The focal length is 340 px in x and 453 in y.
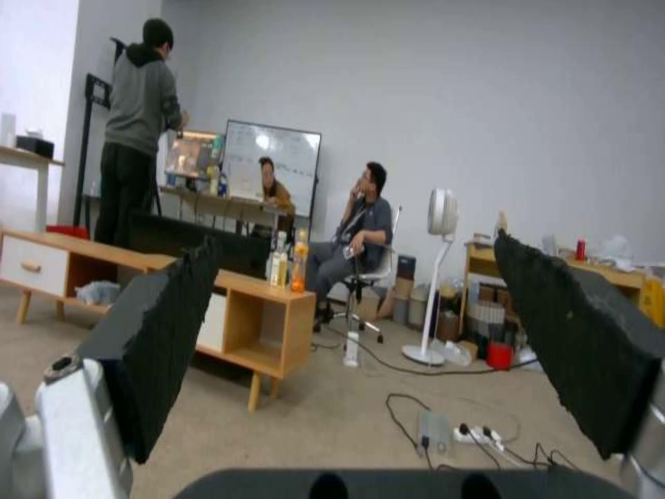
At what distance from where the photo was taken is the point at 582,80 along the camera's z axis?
3.86 m

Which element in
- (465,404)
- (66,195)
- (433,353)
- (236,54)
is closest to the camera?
(465,404)

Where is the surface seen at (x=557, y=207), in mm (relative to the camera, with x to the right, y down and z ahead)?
(2573, -350, 3894)

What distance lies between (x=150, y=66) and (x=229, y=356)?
1.86 m

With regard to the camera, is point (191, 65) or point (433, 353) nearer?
point (433, 353)

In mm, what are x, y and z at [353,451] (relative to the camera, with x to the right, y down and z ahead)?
(69, 580, 1273)

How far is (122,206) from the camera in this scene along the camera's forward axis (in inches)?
96.99

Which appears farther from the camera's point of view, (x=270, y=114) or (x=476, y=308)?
(x=270, y=114)

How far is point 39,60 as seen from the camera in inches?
139.30

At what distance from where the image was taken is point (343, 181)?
4612mm

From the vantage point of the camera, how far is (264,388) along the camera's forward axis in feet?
5.36

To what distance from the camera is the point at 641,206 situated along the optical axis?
3.68 metres

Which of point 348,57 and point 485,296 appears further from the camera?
point 348,57

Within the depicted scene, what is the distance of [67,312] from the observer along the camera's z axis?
6.885ft

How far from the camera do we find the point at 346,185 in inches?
180.26

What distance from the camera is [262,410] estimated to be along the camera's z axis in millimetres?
1437

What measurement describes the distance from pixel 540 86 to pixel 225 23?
174.43 inches

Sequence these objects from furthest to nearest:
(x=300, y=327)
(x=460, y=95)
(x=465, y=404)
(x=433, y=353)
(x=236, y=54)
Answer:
(x=236, y=54) → (x=460, y=95) → (x=433, y=353) → (x=465, y=404) → (x=300, y=327)

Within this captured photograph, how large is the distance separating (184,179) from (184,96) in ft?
8.75

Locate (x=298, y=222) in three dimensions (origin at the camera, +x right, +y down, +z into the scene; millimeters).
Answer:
(-497, -266, 4620)

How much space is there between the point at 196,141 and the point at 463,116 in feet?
10.26

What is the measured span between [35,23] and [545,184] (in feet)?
18.94

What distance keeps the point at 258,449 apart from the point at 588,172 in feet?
14.04
